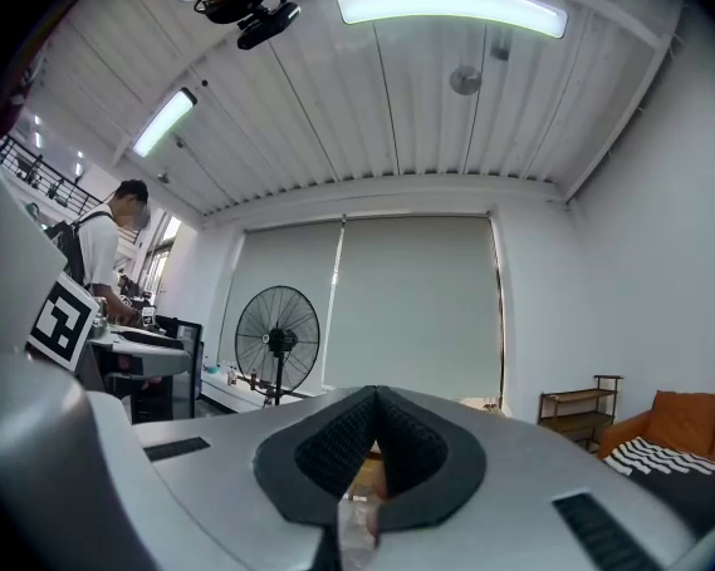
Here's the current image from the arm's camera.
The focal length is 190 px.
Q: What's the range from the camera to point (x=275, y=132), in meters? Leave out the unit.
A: 1.578
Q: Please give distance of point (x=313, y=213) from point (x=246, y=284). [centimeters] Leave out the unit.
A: 133.2
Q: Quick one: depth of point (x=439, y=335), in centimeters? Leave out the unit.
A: 162.7
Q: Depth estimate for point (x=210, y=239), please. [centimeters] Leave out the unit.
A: 284.1
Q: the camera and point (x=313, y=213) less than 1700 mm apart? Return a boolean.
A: false
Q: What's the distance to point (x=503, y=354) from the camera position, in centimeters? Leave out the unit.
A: 139.6
